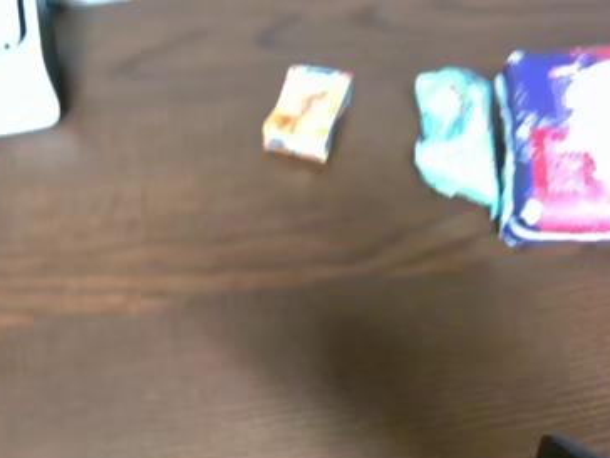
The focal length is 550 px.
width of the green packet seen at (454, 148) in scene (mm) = 54
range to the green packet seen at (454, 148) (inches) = 14.9
